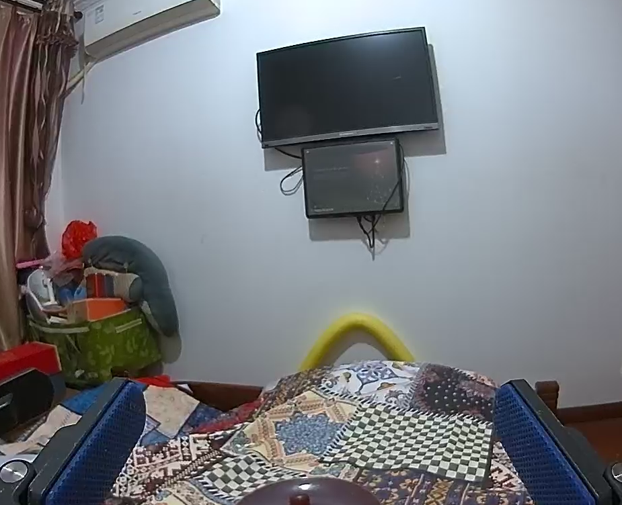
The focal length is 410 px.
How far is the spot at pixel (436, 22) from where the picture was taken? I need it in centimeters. 150.0 centimeters
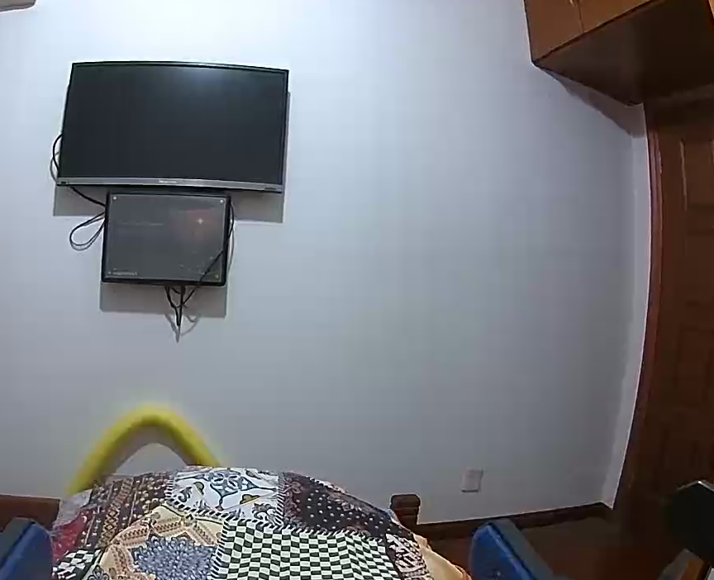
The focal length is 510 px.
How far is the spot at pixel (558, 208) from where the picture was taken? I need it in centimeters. 203.9 centimeters
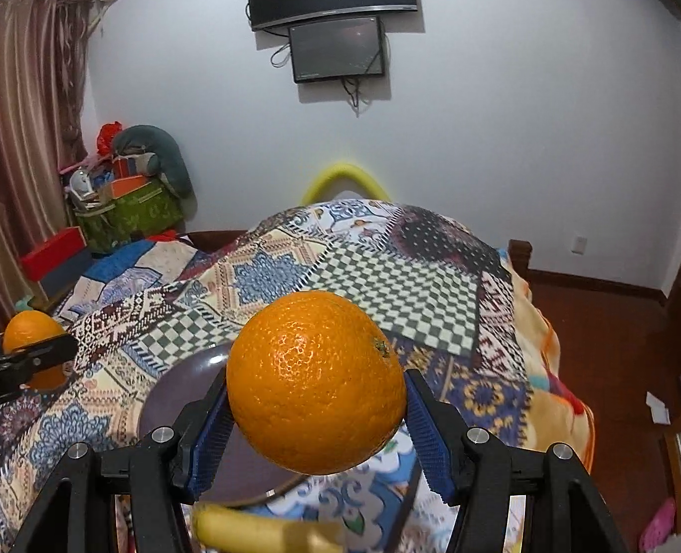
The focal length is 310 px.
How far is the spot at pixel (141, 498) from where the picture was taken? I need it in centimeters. 4.1 centimeters
